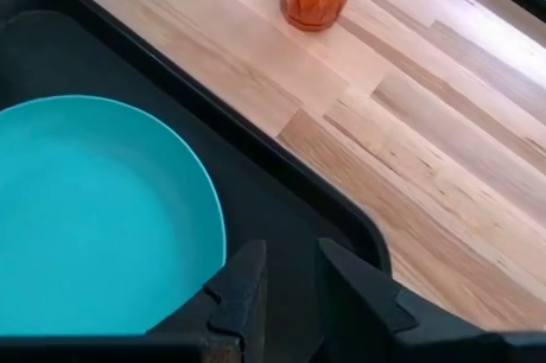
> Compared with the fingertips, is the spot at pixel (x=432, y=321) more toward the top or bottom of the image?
The spot at pixel (x=432, y=321) is nearer the bottom of the image than the fingertips.
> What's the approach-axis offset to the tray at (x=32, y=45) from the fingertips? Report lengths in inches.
Along the tool axis, the tray at (x=32, y=45) sits beyond the tool tip by 11.5 inches.
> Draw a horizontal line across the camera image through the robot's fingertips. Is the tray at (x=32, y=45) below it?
No.
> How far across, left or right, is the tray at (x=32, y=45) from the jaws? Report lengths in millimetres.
Seen from the wrist camera, the tray at (x=32, y=45) is offset from the fingertips by 226 millimetres to the left.
